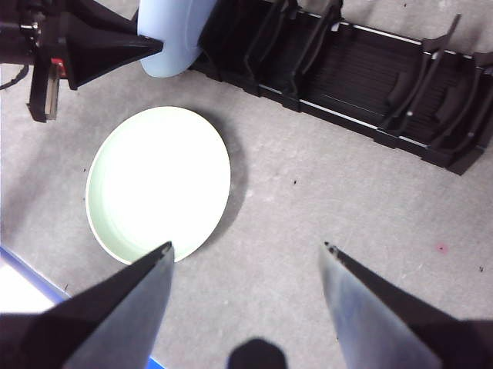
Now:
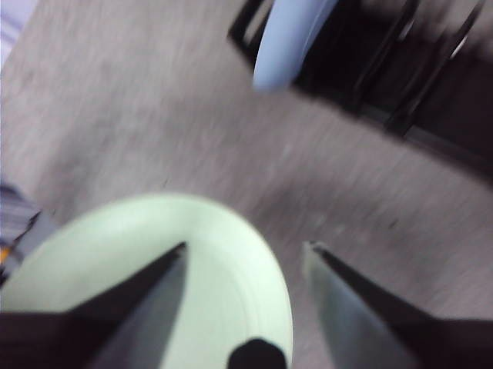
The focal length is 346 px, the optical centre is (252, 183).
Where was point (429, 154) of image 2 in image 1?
[322, 119]
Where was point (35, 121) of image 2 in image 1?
out of view
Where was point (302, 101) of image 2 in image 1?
[211, 80]
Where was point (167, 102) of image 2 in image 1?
[84, 91]
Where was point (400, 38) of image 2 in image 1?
[292, 16]
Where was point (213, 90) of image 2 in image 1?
[128, 76]
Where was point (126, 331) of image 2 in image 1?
on the gripper
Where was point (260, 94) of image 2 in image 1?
[173, 77]
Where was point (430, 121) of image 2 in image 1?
[321, 89]
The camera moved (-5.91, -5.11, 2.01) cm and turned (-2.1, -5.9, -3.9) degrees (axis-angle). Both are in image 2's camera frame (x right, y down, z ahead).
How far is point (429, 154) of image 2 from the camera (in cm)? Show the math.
In image 1: (322, 119)
Lens distortion: small
Corrected for the turn = (322, 119) rotated by (2.1, 5.9, 3.9) degrees = (366, 110)
Parallax in x = 366 - 429 = -63 px
Pixels from centre = 366 - 252 = 114 px
Depth = (focal length * move right - pixels from centre * move ahead) / parallax = (346 * (-5.91) - 114 * 2.01) / (-63) = (-2044.86 - 229.14) / (-63) = -2274 / (-63) = 36.1 cm
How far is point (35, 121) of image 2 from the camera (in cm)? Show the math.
In image 1: out of view, so can't triangulate
Depth by eye ≈ 61.9 cm
